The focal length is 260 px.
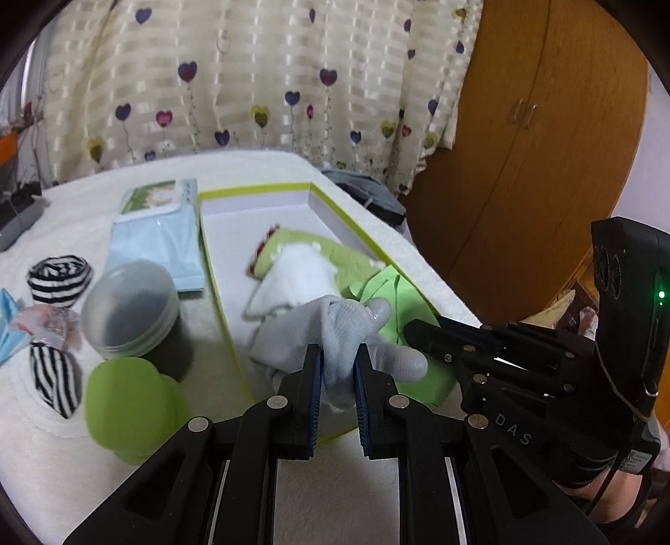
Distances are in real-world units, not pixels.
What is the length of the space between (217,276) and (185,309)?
46mm

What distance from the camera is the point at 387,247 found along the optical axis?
1.018 ft

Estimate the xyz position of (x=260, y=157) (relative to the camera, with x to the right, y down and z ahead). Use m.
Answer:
(-0.152, -0.261, 0.468)

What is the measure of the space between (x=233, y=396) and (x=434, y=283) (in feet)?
0.779

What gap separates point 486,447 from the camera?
2.07 inches

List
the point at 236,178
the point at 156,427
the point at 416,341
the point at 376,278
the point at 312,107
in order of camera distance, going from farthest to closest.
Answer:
the point at 312,107, the point at 236,178, the point at 376,278, the point at 416,341, the point at 156,427

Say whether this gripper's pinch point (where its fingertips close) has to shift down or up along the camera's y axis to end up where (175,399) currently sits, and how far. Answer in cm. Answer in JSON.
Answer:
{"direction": "down", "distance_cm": 2.2}

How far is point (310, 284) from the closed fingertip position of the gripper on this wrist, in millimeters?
50

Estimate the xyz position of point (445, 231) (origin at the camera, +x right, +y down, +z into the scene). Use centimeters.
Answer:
(44.8, -21.4, 95.7)

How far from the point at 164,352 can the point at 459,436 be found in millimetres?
185

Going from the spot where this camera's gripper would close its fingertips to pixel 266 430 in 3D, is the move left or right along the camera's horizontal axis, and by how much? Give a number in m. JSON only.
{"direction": "left", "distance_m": 0.019}

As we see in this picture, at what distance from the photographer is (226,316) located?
189 mm

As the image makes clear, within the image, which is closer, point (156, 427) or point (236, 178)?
point (156, 427)

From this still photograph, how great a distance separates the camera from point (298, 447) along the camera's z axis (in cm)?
6.5

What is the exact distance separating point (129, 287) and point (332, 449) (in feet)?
0.527

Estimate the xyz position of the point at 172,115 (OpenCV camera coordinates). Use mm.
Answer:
(-423, -442, 464)

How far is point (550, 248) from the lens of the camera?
1.974ft

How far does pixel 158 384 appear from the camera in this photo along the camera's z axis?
91 millimetres

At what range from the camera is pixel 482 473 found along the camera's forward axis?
4.4 cm

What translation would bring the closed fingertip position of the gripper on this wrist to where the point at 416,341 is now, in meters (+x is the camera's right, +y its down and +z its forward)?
(0.052, 0.000, 0.022)

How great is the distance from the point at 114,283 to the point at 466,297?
1070 millimetres

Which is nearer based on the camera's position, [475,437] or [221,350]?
[475,437]

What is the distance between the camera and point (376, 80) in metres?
0.652

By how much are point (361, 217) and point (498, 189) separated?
0.681 meters

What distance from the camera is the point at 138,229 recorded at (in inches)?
5.91

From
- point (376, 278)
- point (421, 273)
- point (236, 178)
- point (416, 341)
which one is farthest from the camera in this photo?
point (236, 178)

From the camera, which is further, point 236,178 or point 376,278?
point 236,178
